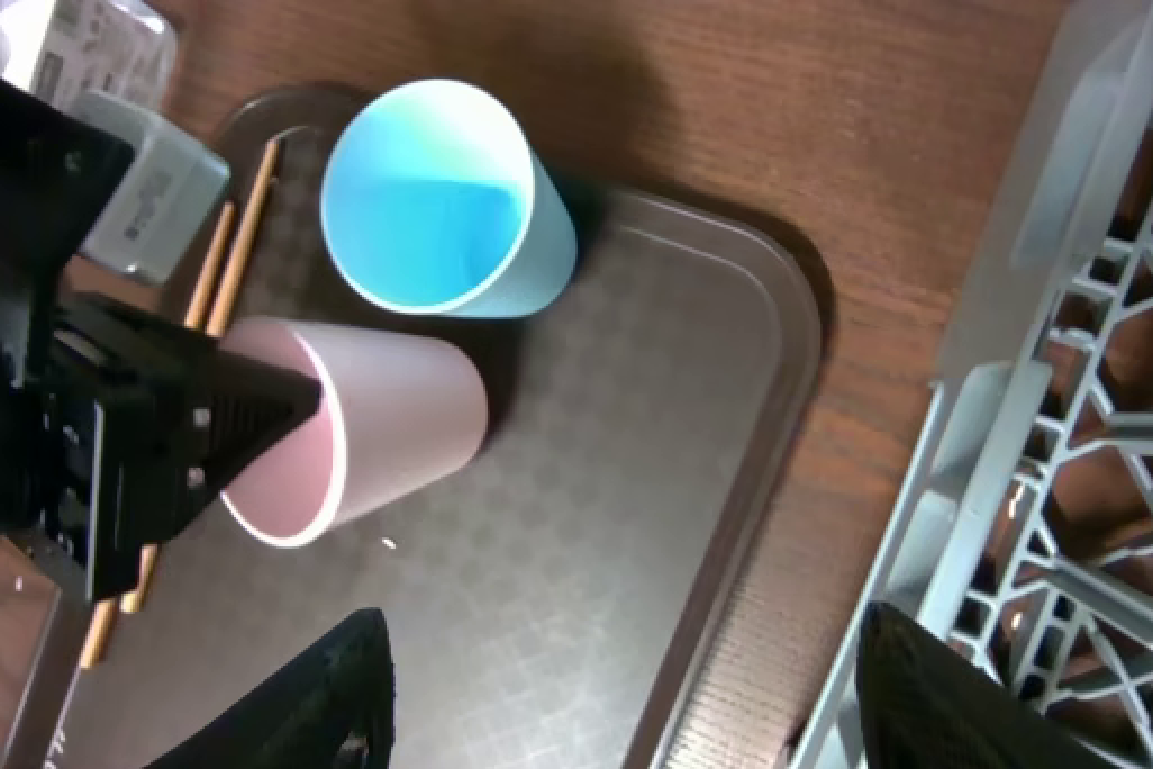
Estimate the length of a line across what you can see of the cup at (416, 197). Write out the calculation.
True span: about 8.2 cm
Edge pixels: (322, 197), (558, 197)
Span in the image = 558 - 322 = 236 px
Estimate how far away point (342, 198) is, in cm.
25.6
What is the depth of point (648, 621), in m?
0.300
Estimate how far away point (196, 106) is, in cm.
36.2
